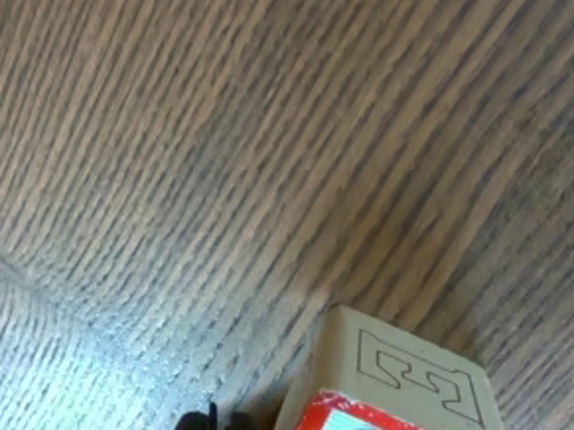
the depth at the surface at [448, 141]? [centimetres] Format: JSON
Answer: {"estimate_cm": 11.0}
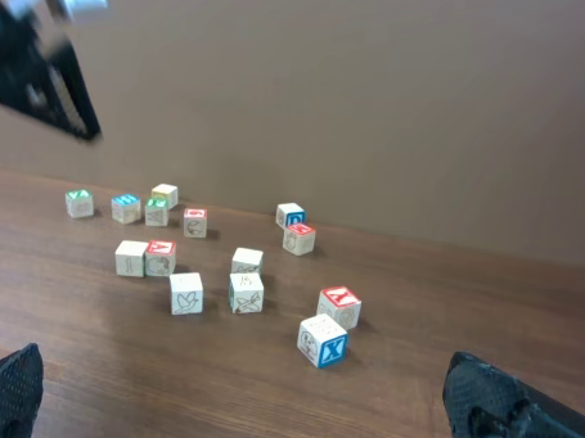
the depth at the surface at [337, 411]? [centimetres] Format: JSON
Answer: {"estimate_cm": 32.4}
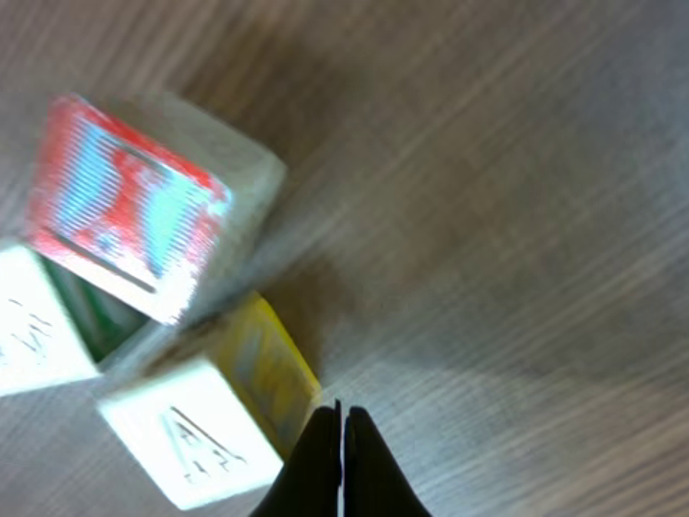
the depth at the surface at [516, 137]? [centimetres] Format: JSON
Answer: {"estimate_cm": 9.1}
